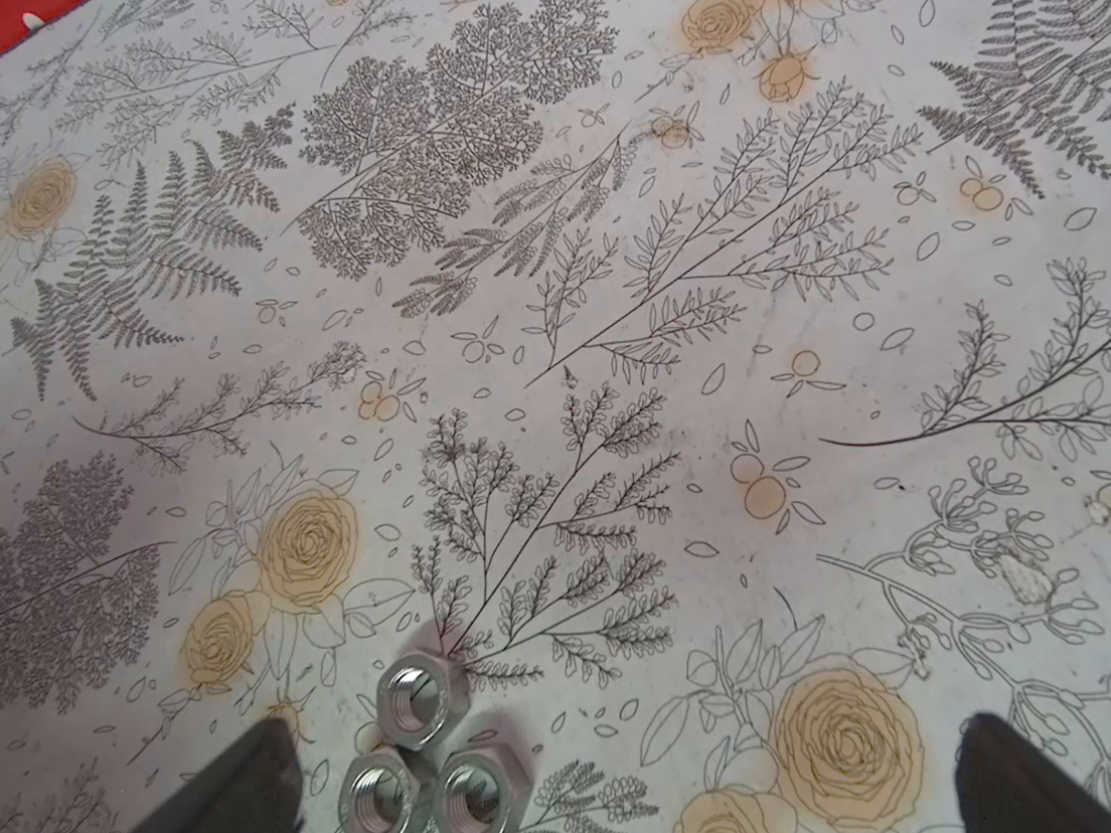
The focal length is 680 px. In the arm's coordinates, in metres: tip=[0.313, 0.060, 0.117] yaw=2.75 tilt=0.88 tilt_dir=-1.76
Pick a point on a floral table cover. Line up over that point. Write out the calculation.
Floral table cover: at (724, 260)
Where the gripper would land: (720, 723)
Gap right in the picture: about 0.008 m
Gap up in the picture: about 0.138 m
Picture right, in the arm's axes = (cos(yaw), sin(yaw)) = (cos(2.75), sin(2.75)) = (-0.924, 0.382)
Picture up, in the arm's axes = (-sin(yaw), cos(yaw)) = (-0.382, -0.924)
Move = gap right * picture right + gap up * picture up = 0.008 * (-0.924, 0.382) + 0.138 * (-0.382, -0.924) = (-0.060, -0.124) m
New position = tip + move = (0.313, 0.060) + (-0.060, -0.124) = (0.253, -0.064) m
Length of the move = sqrt((-0.060)^2 + (-0.124)^2) = 0.138 m
Lined up before moving (within 0.02 m)? 0.138 >= 0.02, so no
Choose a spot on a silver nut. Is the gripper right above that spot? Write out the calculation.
Silver nut: at (482, 793)
Where the gripper would land: (720, 723)
Gap right in the picture: about -0.069 m
Gap up in the picture: about -0.019 m
Picture right, in the arm's axes = (cos(yaw), sin(yaw)) = (cos(2.75), sin(2.75)) = (-0.924, 0.382)
Picture up, in the arm's axes = (-sin(yaw), cos(yaw)) = (-0.382, -0.924)
Move = gap right * picture right + gap up * picture up = -0.069 * (-0.924, 0.382) + (-0.019) * (-0.382, -0.924) = (0.071, -0.009) m
New position = tip + move = (0.313, 0.060) + (0.071, -0.009) = (0.384, 0.051) m
Length of the move = sqrt(0.071^2 + (-0.009)^2) = 0.072 m
Lined up (within 0.02 m)? 0.072 >= 0.02, so no
